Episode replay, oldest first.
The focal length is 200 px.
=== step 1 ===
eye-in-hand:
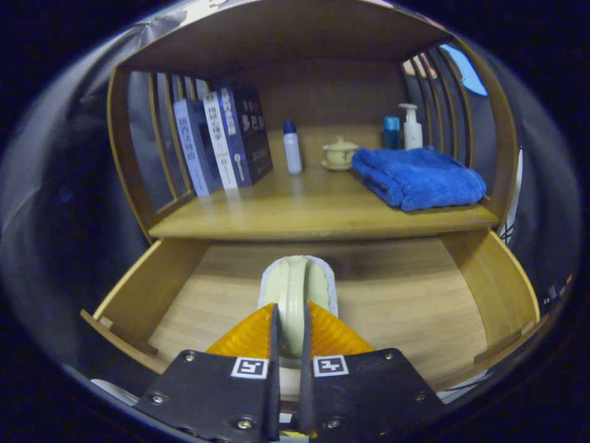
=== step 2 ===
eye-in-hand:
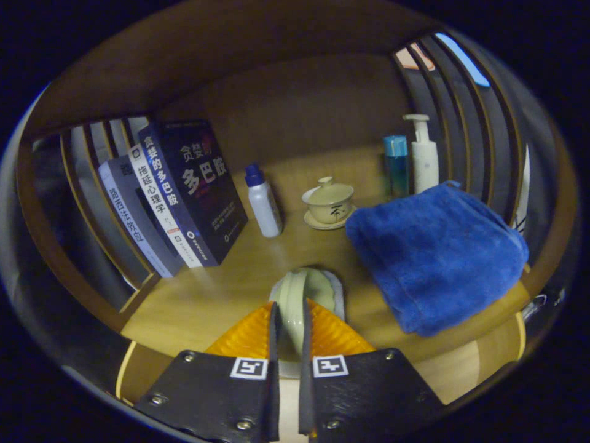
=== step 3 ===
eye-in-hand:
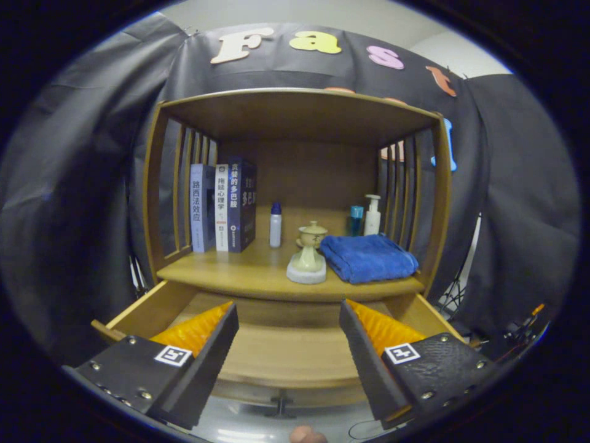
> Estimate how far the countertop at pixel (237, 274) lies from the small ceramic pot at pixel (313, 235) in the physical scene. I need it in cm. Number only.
24.1
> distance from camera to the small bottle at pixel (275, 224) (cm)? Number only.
54.1
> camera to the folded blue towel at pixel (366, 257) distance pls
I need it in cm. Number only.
34.4
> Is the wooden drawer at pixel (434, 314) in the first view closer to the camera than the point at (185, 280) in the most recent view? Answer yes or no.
Yes
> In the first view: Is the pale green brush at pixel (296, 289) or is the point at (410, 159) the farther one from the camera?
point at (410, 159)
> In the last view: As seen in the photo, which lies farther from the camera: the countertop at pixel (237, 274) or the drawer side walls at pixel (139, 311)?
countertop
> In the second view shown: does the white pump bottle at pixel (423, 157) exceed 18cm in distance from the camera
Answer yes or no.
Yes
